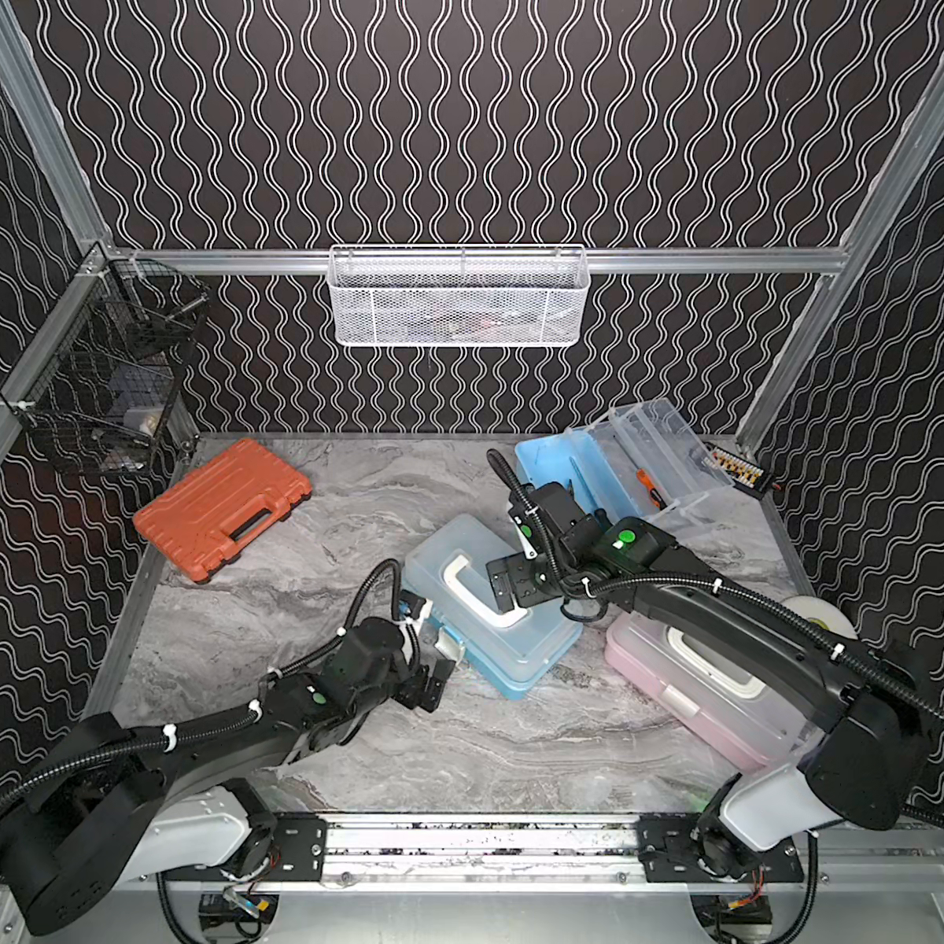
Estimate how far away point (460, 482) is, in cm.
115.8
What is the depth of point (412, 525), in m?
1.086
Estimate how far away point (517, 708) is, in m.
0.875
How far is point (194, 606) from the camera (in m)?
0.983
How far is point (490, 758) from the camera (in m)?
0.834
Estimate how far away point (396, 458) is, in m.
1.195
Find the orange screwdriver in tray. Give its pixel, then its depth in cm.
(645, 478), 102.8 cm
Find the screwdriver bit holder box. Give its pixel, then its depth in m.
(733, 467), 1.151 m
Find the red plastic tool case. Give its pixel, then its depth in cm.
(219, 512), 104.0 cm
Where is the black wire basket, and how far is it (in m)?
(114, 412), 0.861 m
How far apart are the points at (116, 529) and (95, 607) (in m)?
0.141
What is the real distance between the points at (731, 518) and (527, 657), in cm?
54.9
